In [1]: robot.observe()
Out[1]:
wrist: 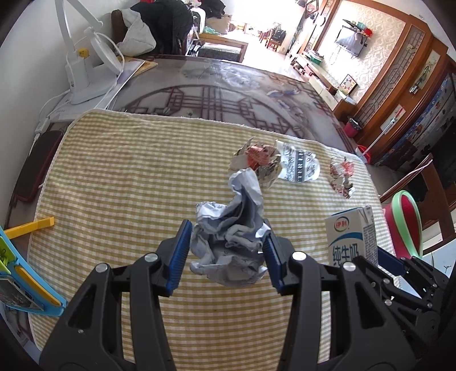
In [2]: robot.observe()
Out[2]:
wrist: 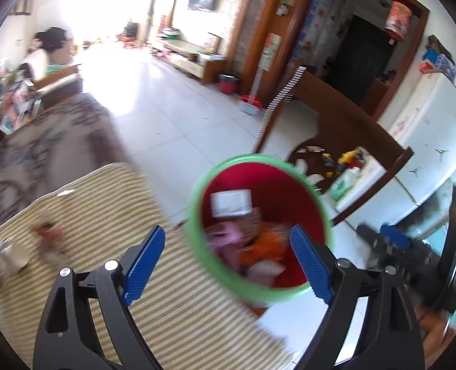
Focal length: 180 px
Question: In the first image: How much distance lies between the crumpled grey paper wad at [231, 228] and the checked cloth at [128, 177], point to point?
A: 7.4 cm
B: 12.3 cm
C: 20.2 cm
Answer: C

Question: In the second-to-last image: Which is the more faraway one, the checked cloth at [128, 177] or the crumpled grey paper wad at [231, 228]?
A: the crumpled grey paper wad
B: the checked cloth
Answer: B

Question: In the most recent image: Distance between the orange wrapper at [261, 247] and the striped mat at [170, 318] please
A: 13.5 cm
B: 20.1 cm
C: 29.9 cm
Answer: B

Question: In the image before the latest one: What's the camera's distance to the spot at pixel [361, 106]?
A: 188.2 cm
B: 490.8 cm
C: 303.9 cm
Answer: A

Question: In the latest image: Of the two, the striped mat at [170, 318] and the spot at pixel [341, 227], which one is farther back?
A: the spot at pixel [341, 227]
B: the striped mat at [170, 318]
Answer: A

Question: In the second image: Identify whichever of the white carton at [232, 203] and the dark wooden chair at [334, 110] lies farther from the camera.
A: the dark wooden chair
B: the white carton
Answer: A

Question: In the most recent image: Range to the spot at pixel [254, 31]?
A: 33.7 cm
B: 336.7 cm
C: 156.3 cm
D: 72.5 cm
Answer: C

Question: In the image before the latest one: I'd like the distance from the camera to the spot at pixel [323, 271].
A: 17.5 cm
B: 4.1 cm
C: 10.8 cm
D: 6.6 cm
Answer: D

